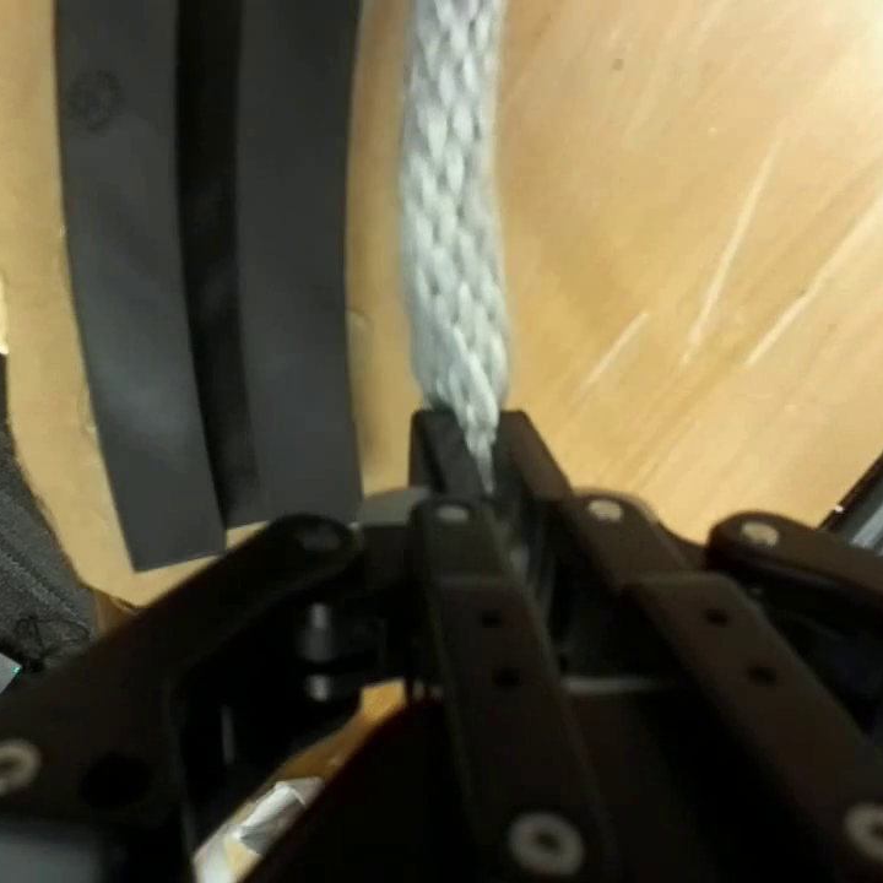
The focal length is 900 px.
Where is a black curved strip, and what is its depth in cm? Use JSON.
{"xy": [301, 237], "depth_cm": 21.0}
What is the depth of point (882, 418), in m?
0.341
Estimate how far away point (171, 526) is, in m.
0.233
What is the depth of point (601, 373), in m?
0.321
